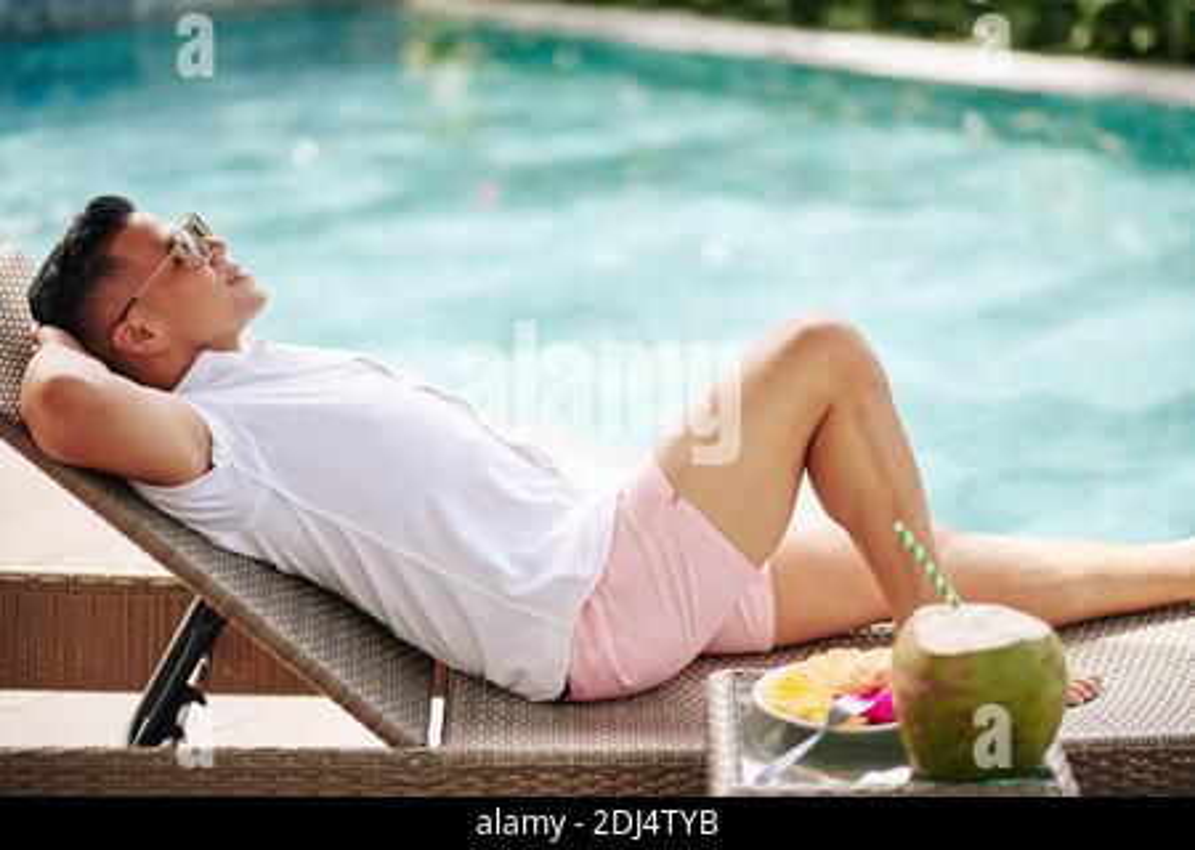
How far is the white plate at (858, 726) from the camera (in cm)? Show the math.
Endpoints: (778, 666), (891, 733)
Physical size: about 16.3 cm
Size in the image = sqrt((891 - 778)^2 + (733 - 666)^2) = 131 px
Focal length: about 4100 px
Distance = focal length * physical size / size in the image = 4100 * 16.3 / 131 = 510.2 cm
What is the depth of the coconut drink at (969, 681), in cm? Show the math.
Endpoints: (979, 603), (979, 780)
Physical size: about 19.2 cm
Size in the image = 780 - 603 = 177 px
Distance = focal length * physical size / size in the image = 4100 * 19.2 / 177 = 444.7 cm
